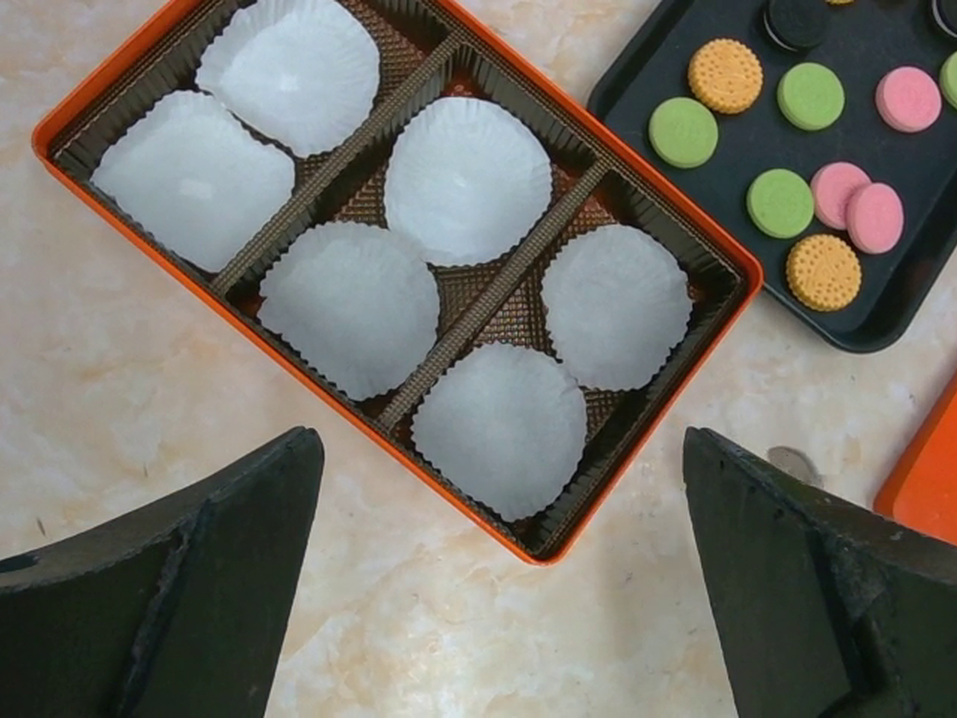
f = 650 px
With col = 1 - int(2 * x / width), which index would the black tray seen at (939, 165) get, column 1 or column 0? Column 0.
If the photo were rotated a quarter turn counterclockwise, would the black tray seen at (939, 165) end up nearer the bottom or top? Top.
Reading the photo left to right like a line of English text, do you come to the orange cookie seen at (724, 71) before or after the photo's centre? After.
